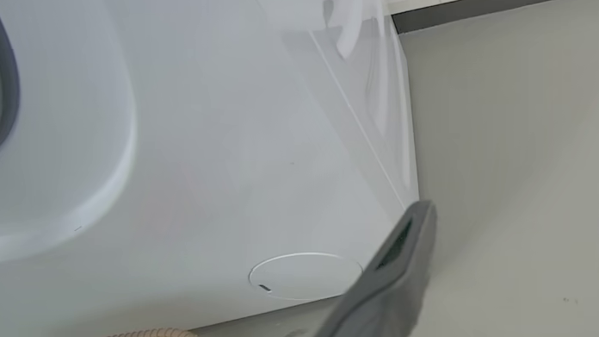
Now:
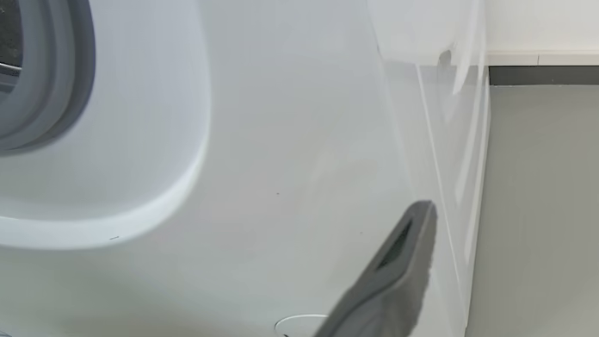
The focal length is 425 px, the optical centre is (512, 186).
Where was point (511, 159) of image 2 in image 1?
[433, 99]
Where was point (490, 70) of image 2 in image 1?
[394, 18]
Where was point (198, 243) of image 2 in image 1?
[155, 217]
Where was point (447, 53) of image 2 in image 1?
[331, 2]
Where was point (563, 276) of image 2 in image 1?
[499, 187]
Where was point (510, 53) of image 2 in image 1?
out of view
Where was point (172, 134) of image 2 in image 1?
[102, 123]
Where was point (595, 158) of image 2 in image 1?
[509, 80]
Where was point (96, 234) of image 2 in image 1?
[61, 235]
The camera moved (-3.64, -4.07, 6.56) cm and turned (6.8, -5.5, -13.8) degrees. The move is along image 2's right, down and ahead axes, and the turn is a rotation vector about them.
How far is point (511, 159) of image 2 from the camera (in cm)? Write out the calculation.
Same point in image 1: (433, 99)
Lens distortion: small
Corrected for the turn = (433, 99) rotated by (-6.8, 5.5, 13.8) degrees = (492, 140)
Shift in x = 492 - 511 = -19 px
Pixels from centre = 492 - 512 = -20 px
Depth = (focal length × move right - pixels from centre × move ahead) / shift = (425 × (-3.64) - (-20) × 6.56) / (-19) = (-1547 - (-131.2)) / (-19) = -1415.8 / (-19) = 74.5 cm
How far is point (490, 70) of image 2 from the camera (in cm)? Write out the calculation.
Same point in image 1: (394, 18)
Lens distortion: small
Corrected for the turn = (394, 18) rotated by (-6.8, 5.5, 13.8) degrees = (475, 59)
Shift in x = 475 - 490 = -15 px
Pixels from centre = 475 - 512 = -37 px
Depth = (focal length × move right - pixels from centre × move ahead) / shift = (425 × (-3.64) - (-37) × 6.56) / (-15) = (-1547 - (-242.72)) / (-15) = -1304.28 / (-15) = 87.0 cm
